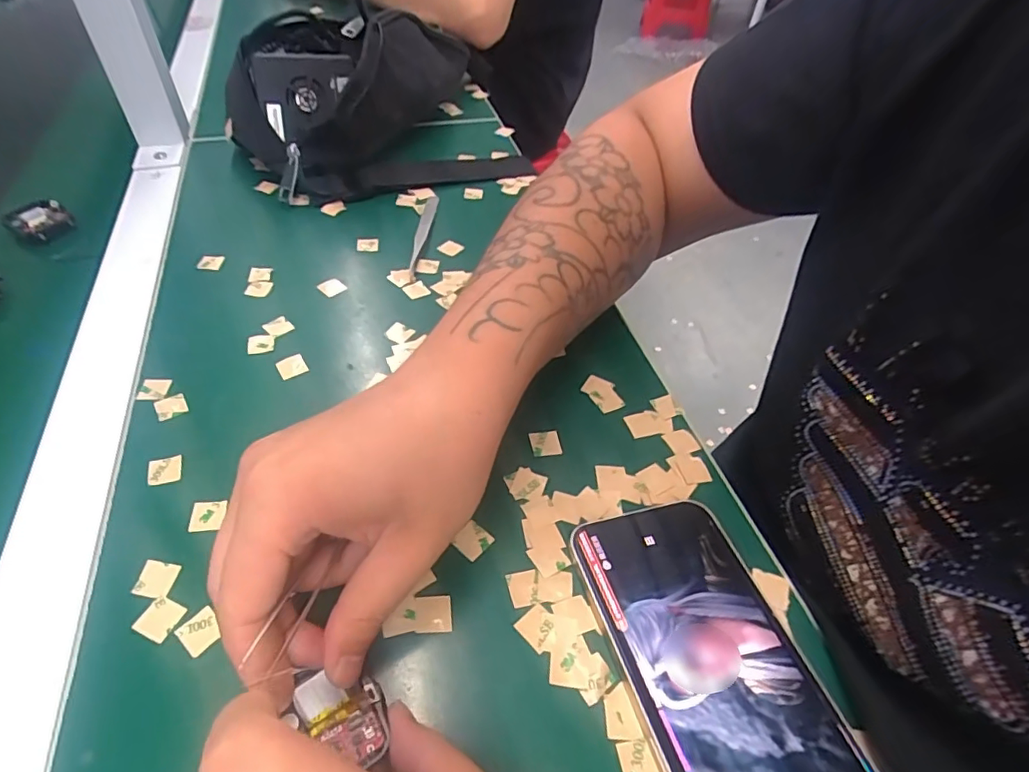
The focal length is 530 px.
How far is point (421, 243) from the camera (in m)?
0.398
